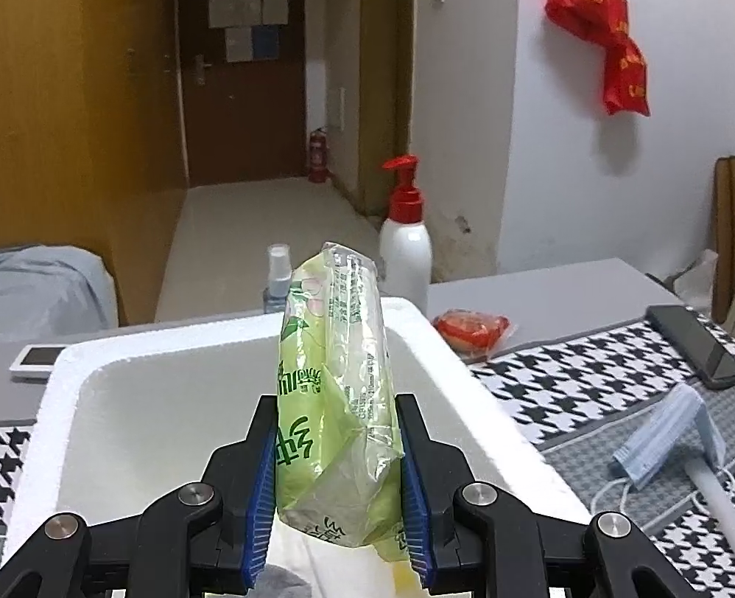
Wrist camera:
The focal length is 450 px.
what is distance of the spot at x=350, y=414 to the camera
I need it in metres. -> 0.099 metres
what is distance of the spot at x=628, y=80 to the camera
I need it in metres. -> 1.242 metres
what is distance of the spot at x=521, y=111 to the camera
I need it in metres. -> 1.298 metres
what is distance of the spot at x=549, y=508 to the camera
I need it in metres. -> 0.120 metres
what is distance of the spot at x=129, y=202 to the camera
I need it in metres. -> 1.549 metres
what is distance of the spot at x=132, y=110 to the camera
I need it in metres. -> 1.622 metres
